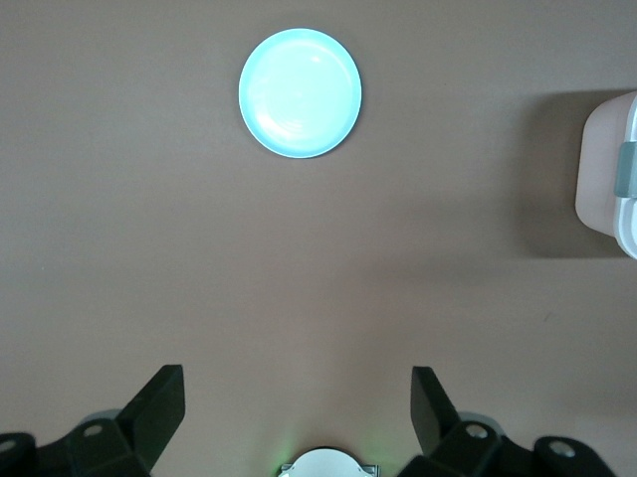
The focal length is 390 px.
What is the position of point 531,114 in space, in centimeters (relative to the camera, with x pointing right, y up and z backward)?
(32.0, 19.5, -58.2)

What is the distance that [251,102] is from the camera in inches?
23.11

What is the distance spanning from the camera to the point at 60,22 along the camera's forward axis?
0.587 metres

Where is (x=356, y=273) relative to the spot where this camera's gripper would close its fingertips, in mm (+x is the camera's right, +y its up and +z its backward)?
(69, 10, -486)

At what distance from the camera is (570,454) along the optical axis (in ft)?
0.304

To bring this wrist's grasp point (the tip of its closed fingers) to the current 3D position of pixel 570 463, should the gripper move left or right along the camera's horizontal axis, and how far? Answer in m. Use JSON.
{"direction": "right", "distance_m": 0.069}

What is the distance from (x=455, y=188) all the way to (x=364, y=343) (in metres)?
0.304

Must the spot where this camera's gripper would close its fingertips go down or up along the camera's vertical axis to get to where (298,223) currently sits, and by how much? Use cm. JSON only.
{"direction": "up", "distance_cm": 9.5}

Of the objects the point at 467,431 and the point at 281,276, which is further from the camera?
the point at 281,276

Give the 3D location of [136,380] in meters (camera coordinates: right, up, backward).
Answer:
(-0.345, -0.257, -0.715)

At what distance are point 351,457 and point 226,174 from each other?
56.9 cm

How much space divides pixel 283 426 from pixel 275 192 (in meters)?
0.439

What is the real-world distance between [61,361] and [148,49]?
57.9cm

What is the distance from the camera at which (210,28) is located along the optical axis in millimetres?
578

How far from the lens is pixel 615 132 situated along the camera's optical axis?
485 mm

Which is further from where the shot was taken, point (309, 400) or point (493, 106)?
point (309, 400)

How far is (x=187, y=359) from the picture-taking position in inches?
27.57

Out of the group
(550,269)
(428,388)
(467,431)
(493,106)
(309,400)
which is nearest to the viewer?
(467,431)

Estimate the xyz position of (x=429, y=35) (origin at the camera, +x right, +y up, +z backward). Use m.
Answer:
(0.159, 0.307, -0.565)

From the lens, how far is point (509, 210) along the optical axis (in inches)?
24.21

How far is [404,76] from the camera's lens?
579 mm

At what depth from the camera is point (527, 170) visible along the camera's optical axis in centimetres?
60.0

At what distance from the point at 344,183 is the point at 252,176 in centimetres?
15.0

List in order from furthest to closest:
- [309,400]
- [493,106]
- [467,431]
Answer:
[309,400], [493,106], [467,431]

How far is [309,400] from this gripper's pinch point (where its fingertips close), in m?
0.589

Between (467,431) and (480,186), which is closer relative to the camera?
(467,431)

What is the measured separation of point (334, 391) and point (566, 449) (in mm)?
645
